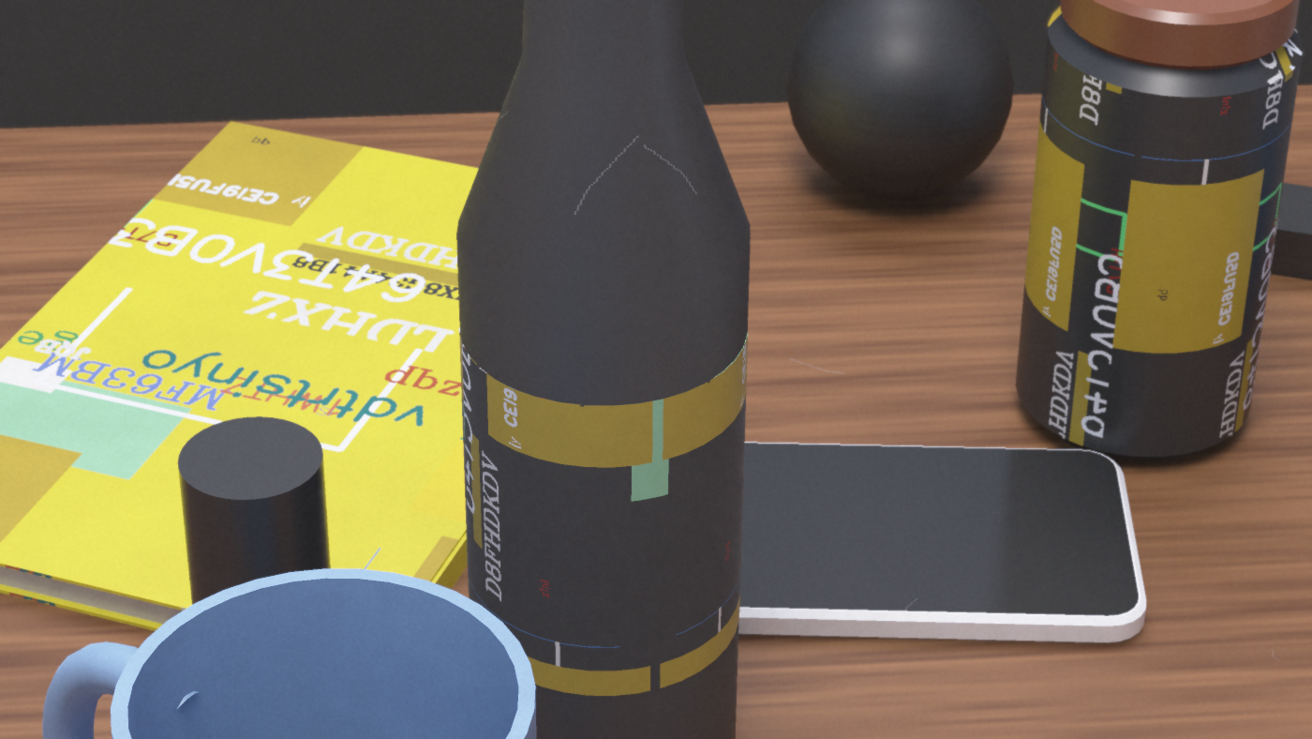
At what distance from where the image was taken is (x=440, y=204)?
85.8 cm

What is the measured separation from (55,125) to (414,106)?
0.500 feet

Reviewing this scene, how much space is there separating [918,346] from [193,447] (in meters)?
0.252

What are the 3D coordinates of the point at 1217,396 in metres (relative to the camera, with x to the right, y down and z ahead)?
(0.145, 0.007, 0.755)

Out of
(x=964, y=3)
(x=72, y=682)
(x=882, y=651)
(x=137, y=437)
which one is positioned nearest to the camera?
(x=72, y=682)

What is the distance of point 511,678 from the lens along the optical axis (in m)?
0.535

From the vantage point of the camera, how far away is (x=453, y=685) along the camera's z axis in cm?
55.7

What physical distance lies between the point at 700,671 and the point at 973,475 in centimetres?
14.1

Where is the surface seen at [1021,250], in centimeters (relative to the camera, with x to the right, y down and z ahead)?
(10.7, -3.5, 85.7)

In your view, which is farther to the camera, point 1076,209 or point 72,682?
point 1076,209

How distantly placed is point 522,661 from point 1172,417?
275 millimetres

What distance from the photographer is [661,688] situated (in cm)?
62.8

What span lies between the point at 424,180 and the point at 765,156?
0.108 meters

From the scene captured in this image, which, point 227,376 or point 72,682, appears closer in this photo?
point 72,682

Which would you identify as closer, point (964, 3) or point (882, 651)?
point (882, 651)

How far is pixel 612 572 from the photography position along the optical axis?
0.607 meters

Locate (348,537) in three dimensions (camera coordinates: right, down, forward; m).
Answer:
(-0.076, 0.042, 0.722)

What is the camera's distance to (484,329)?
0.588 metres

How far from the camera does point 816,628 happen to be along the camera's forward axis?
703mm

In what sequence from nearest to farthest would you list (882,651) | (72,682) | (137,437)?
(72,682) → (882,651) → (137,437)

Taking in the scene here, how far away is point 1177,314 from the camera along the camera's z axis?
2.414ft

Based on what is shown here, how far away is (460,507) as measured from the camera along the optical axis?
2.404 feet

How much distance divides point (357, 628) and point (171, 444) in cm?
21.0
